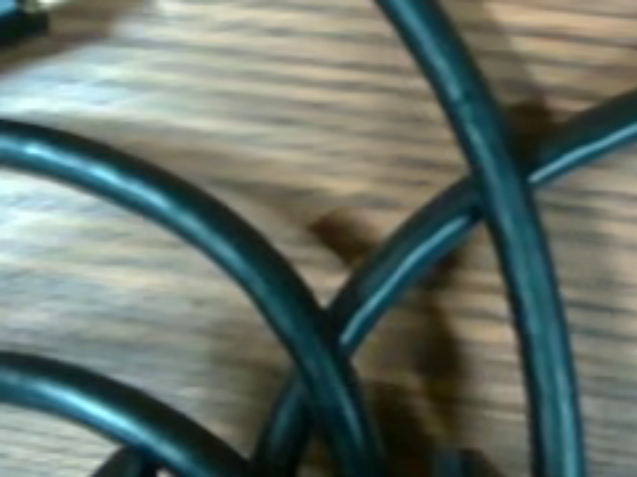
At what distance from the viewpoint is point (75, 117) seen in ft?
0.347

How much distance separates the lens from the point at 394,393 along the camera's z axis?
0.353 feet

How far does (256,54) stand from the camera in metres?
0.102

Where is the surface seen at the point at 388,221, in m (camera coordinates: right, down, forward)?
(0.008, -0.002, 0.104)

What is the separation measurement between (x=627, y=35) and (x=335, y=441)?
5.6cm

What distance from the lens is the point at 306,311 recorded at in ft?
0.314

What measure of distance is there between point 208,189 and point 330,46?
2.3 centimetres

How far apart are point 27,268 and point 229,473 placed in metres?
0.038

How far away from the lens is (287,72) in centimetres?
10.2

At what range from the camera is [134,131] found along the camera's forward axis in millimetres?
105

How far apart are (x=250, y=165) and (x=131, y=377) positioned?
0.032 meters

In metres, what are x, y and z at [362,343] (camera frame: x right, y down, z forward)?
(0.005, 0.013, 0.107)

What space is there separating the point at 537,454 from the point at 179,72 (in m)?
0.060

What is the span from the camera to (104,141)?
10.6 cm

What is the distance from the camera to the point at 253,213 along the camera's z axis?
10.5cm

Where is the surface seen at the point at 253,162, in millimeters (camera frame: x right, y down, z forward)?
(-8, -9, 104)

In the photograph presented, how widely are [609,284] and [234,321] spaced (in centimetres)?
4.5

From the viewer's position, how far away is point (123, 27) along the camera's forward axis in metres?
0.103
